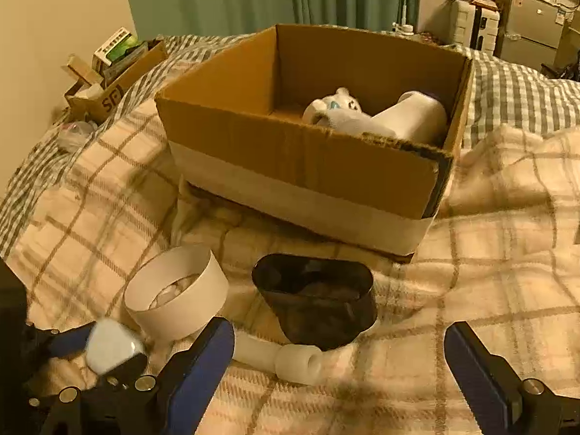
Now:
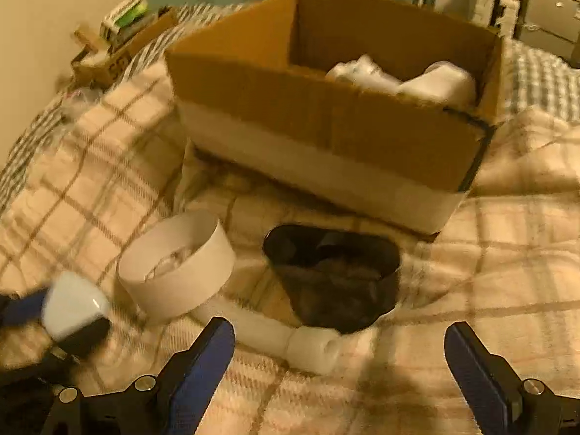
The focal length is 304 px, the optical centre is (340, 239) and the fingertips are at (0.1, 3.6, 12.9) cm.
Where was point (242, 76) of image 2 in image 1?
[226, 121]
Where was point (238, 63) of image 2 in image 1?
[221, 110]
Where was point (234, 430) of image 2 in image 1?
out of view
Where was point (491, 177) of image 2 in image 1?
[464, 197]
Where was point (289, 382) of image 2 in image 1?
[278, 392]
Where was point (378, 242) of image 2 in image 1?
[354, 267]
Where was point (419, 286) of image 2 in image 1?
[396, 304]
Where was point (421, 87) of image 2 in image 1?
[392, 117]
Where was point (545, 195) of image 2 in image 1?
[517, 210]
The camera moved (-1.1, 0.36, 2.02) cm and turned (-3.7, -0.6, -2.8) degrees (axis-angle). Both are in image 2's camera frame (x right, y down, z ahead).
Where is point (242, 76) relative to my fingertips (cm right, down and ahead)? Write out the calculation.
In image 1: (226, 121)
Lens distortion: too large to triangulate
Depth by eye ≈ 14.3 cm
Right of the camera ≈ -5.4 cm
Down from the camera ≈ -9.0 cm
From the fingertips = (right, down, depth) − fingertips = (-5.4, -9.0, 14.3) − (0.1, 3.6, 12.9) = (-5.5, -12.6, 1.4) cm
Is that point where the fingertips would close? no
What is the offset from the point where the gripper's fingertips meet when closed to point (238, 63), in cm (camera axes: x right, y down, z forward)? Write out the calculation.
In image 1: (221, 110)
Lens distortion: too large to triangulate
Depth by eye ≈ 13.8 cm
Right of the camera ≈ -5.6 cm
Down from the camera ≈ -9.6 cm
From the fingertips = (right, down, depth) − fingertips = (-5.6, -9.6, 13.8) − (0.1, 3.6, 12.9) = (-5.7, -13.2, 0.9) cm
Is that point where the fingertips would close? no
